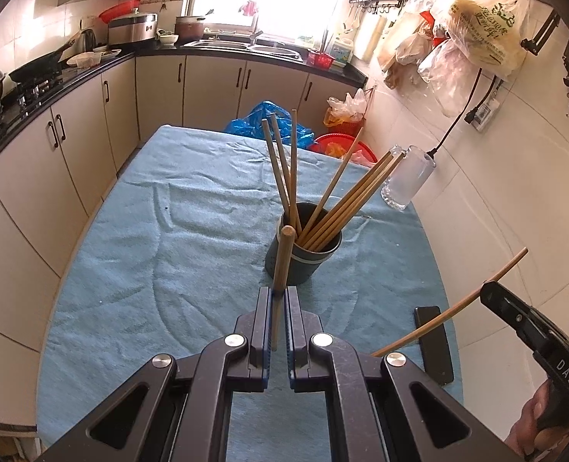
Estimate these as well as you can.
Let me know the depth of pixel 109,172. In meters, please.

Around 1.127 m.

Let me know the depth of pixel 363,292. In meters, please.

Around 0.373 m.

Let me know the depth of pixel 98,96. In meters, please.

Around 0.770 m.

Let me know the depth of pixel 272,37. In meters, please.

Around 1.373 m.

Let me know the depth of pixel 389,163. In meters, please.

Around 0.267 m.

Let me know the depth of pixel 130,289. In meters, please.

Around 0.268 m.

